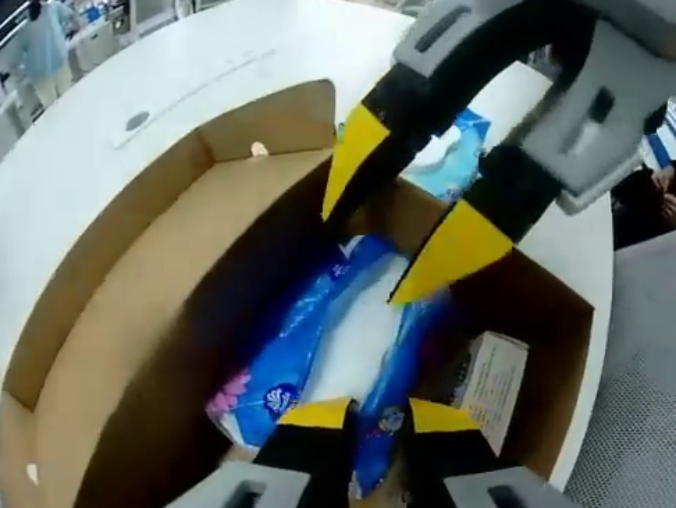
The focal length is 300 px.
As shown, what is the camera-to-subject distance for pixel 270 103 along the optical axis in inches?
6.24

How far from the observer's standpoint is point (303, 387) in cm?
12.2

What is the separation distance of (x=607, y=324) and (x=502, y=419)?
0.202 m

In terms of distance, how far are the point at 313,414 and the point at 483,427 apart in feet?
0.241

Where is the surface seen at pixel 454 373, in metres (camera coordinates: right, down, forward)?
(0.057, 0.060, 0.130)

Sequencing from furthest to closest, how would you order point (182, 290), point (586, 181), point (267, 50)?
1. point (267, 50)
2. point (182, 290)
3. point (586, 181)

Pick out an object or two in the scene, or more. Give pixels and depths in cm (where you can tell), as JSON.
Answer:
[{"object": "white table", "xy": [89, 138]}, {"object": "open shoe box", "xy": [131, 361]}, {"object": "blue-and-white soft pack", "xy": [326, 347], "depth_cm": 13.2}, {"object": "EDI wet wipes pack", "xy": [458, 159], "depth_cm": 21.7}]

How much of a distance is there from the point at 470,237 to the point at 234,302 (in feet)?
0.323

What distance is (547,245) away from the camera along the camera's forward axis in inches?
8.85

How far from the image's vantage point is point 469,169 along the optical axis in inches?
8.37

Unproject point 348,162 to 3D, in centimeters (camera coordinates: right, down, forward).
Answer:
(0.3, -3.4, 10.6)

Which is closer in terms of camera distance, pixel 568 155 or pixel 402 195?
pixel 568 155

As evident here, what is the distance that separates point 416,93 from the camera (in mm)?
89

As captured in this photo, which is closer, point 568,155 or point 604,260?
point 568,155

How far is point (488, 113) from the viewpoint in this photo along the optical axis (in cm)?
33.0

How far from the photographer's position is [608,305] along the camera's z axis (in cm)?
19.5

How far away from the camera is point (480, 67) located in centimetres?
7.8

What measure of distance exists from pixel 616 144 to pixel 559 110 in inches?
0.73
